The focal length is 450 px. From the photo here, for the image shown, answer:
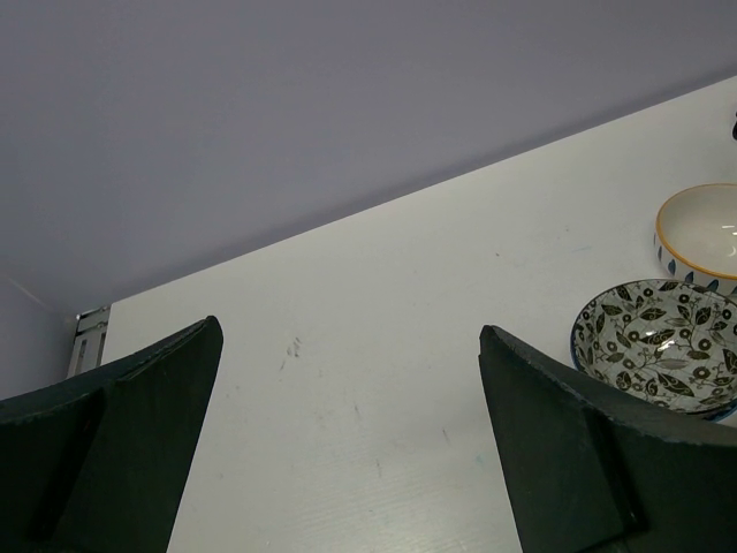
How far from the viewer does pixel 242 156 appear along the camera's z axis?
52.7 cm

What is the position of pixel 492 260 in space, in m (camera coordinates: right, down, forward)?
(0.137, -0.020, 0.494)

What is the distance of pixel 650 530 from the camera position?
0.06 meters

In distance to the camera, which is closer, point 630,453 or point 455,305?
point 630,453

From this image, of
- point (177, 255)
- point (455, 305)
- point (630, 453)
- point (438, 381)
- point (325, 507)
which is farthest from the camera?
point (177, 255)

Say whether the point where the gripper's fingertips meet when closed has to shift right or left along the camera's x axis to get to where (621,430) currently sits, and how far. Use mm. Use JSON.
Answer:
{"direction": "right", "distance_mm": 43}

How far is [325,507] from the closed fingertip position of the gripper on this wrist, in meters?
0.29

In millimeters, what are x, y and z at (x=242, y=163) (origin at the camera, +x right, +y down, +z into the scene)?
(-147, -138, 533)

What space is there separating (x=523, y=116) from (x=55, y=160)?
54.8cm

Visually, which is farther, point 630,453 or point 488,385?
point 488,385

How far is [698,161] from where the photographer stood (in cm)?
50.4

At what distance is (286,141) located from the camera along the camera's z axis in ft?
1.72

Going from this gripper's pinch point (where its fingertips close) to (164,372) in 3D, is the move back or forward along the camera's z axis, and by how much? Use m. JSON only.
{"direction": "back", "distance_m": 0.040}

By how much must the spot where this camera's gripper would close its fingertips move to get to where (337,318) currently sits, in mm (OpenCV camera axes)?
(-26, 25, 351)

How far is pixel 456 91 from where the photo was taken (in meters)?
0.53

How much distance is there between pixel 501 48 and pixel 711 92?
29.5 centimetres

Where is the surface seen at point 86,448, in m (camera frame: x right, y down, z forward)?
(-0.050, 0.030, 0.080)

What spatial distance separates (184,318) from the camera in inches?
22.18

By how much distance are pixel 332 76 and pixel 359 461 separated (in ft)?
1.27

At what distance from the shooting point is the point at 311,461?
40.9 centimetres

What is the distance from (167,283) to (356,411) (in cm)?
34.3

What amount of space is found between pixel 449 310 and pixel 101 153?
1.345ft

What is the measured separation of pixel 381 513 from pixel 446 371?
0.448ft

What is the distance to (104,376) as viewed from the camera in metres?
0.10

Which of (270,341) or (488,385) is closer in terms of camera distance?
(488,385)

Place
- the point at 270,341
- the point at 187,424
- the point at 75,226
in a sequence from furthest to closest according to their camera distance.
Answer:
1. the point at 75,226
2. the point at 270,341
3. the point at 187,424

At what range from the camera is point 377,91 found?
1.656 feet
